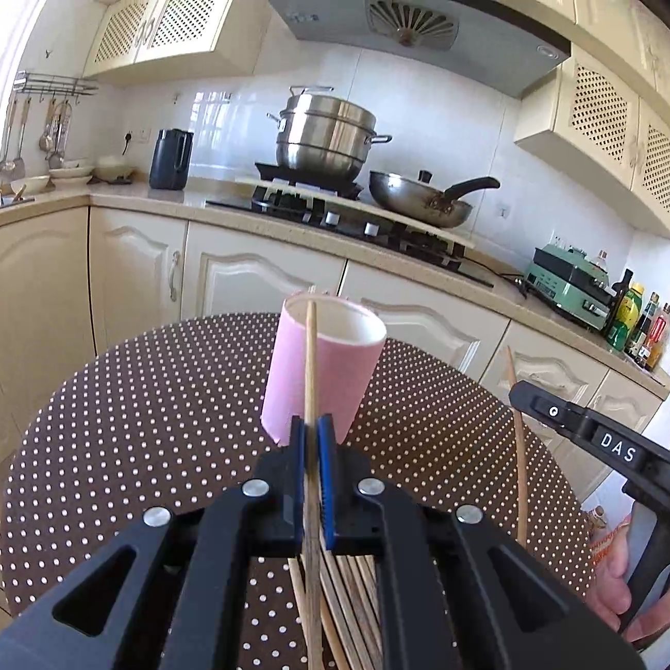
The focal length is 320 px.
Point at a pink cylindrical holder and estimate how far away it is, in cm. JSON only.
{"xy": [349, 331], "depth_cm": 27.0}
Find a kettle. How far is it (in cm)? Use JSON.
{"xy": [171, 152], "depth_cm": 88.2}
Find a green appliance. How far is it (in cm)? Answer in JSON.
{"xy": [564, 278], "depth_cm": 69.9}
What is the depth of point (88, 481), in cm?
17.2
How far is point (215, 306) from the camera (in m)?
0.808
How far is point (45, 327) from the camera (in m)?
0.733
